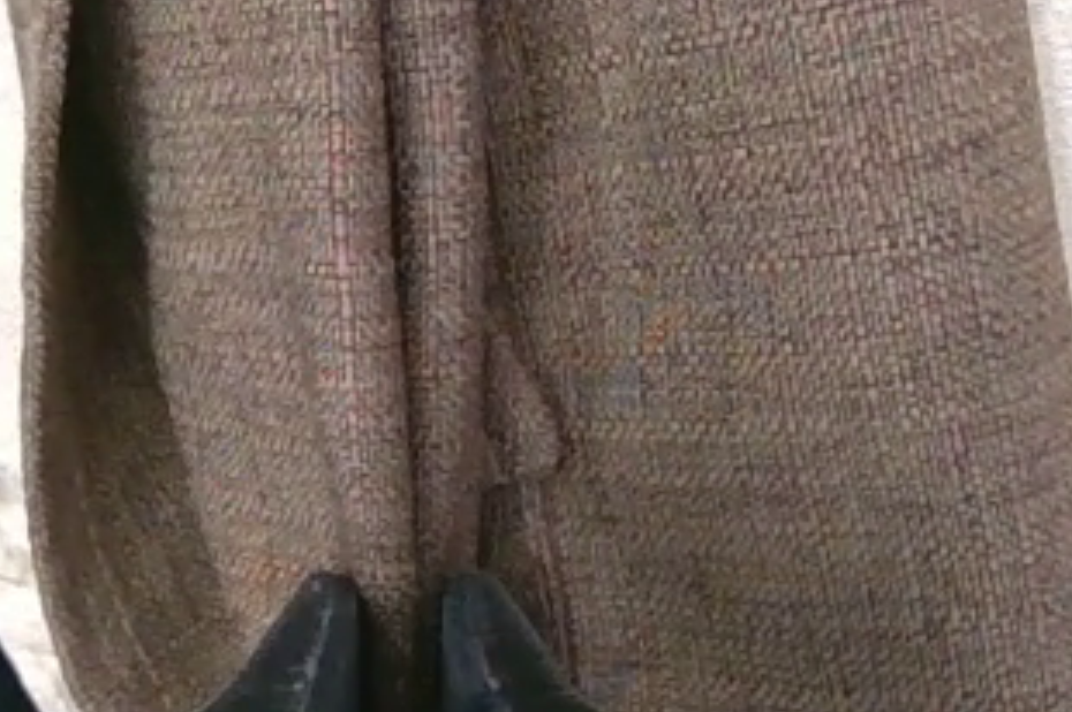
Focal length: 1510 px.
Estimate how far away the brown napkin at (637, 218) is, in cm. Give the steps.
Real size ~ 10.6 cm
Opposite edges: (32, 323), (1044, 148)
Size in the image = sqrt((1044 - 32)**2 + (323 - 148)**2) = 1027 px
Depth = focal length * real size / size in the image = 1510 * 10.6 / 1027 = 15.6 cm
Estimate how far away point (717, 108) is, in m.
0.142
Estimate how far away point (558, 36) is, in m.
0.148
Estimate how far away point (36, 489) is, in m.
0.176
